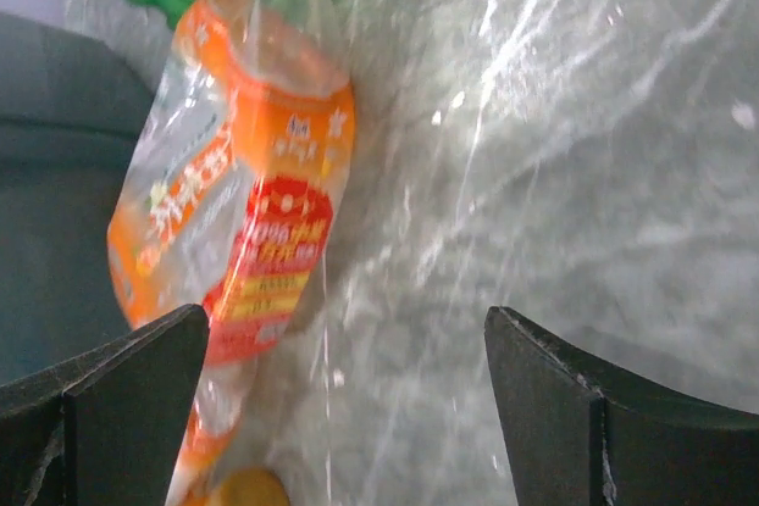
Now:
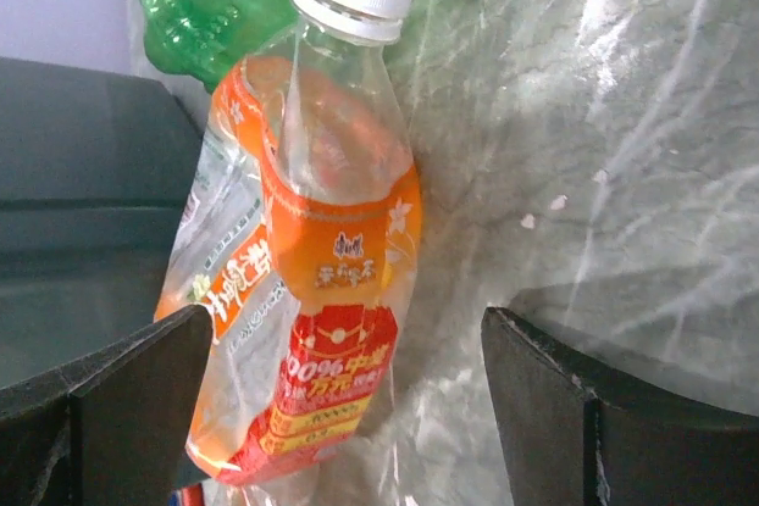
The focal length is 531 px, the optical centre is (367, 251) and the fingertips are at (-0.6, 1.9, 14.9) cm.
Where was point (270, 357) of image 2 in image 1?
[224, 239]
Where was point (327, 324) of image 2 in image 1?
[280, 189]
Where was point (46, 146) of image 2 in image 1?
[2, 76]
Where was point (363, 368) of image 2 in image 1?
[303, 242]
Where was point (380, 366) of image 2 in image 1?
[317, 243]
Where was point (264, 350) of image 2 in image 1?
[218, 236]
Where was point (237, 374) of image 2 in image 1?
[192, 262]
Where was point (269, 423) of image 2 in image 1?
[221, 292]
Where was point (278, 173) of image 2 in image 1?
[243, 69]
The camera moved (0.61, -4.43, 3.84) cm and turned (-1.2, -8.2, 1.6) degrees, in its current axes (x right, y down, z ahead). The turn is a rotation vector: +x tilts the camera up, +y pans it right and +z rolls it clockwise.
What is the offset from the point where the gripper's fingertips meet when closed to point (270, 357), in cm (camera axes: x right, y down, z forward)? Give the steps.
Same point in image 1: (224, 239)
Lens distortion: small
With the camera's turn undone = (224, 239) rotated by (1.2, 8.2, -1.6) degrees = (303, 231)
Parallax in y = 231 − 357 = -126 px
Pixels from centre = 231 − 251 = -20 px
Depth = (focal length × move down − pixels from centre × move ahead) ÷ parallax = (531 × (-4.43) − (-20) × 3.84) ÷ (-126) = (-2352.33 − (-76.8)) ÷ (-126) = -2275.53 ÷ (-126) = 18.1 cm
Right of the camera = (x − centre x) × depth ÷ focal length = (270 − 367) × 18.1 ÷ 531 = -3.3 cm
Down from the camera = (y − centre y) × depth ÷ focal length = (357 − 251) × 18.1 ÷ 531 = 3.6 cm
Offset = (right, down, depth) − fingertips = (-3.3, 3.6, 18.1) − (-0.6, 1.9, 14.9) = (-2.7, 1.7, 3.2) cm
Would the fingertips close on that exact spot? no
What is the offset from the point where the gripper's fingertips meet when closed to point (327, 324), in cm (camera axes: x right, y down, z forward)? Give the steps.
Same point in image 1: (280, 189)
Lens distortion: small
With the camera's turn undone = (280, 189) rotated by (1.2, 8.2, -1.6) degrees = (355, 180)
Parallax in y = 180 − 324 = -144 px
Pixels from centre = 180 − 251 = -71 px
Depth = (focal length × move down − pixels from centre × move ahead) ÷ parallax = (531 × (-4.43) − (-71) × 3.84) ÷ (-144) = (-2352.33 − (-272.64)) ÷ (-144) = -2079.69 ÷ (-144) = 14.4 cm
Right of the camera = (x − centre x) × depth ÷ focal length = (327 − 367) × 14.4 ÷ 531 = -1.1 cm
Down from the camera = (y − centre y) × depth ÷ focal length = (324 − 251) × 14.4 ÷ 531 = 2.0 cm
Offset = (right, down, depth) − fingertips = (-1.1, 2.0, 14.4) − (-0.6, 1.9, 14.9) = (-0.5, 0.1, -0.5) cm
Would the fingertips close on that exact spot? yes
